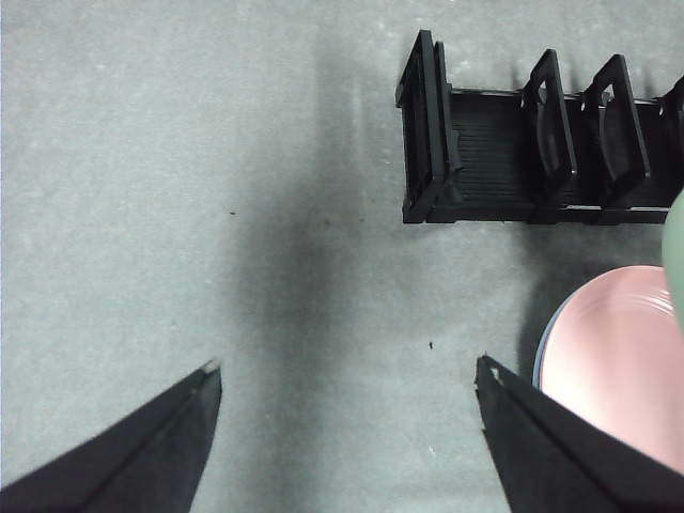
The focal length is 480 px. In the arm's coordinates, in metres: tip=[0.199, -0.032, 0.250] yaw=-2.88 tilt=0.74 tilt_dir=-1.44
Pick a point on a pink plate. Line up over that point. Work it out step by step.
Pink plate: pixel (613, 352)
Where the gripper would land: (313, 419)
Error right in the image: about 0.232 m
Error up in the image: about 0.051 m
Image right, in the arm's axes = (cos(yaw), sin(yaw)) = (cos(-2.88), sin(-2.88)) = (-0.966, -0.259)
Image up, in the arm's axes = (-sin(yaw), cos(yaw)) = (0.259, -0.966)
Move = error right * image right + error up * image up = 0.232 * (-0.966, -0.259) + 0.051 * (0.259, -0.966) = (-0.211, -0.109) m
Target = tip + move = (0.199, -0.032) + (-0.211, -0.109) = (-0.012, -0.141) m
Length of the move = sqrt((-0.211)^2 + (-0.109)^2) = 0.237 m
Lined up before moving (within 0.02 m)? 0.237 >= 0.02, so no
